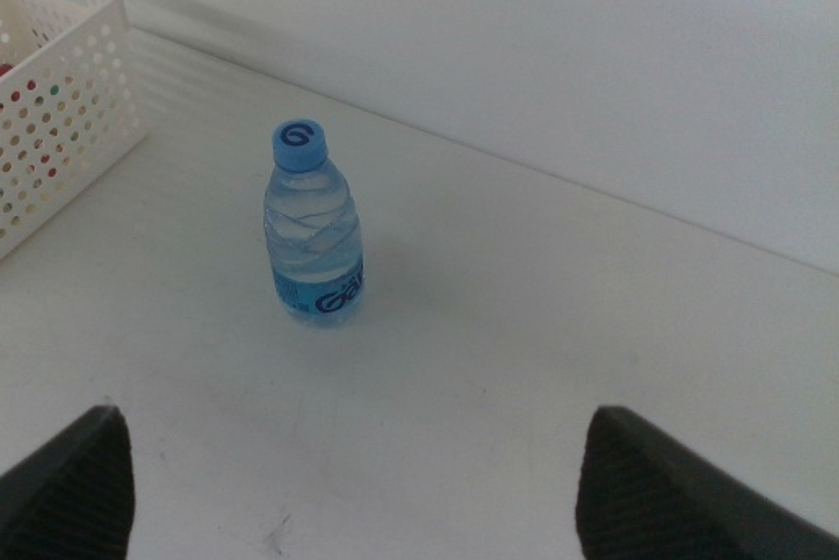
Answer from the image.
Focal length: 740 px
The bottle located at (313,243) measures 5.9 cm across.
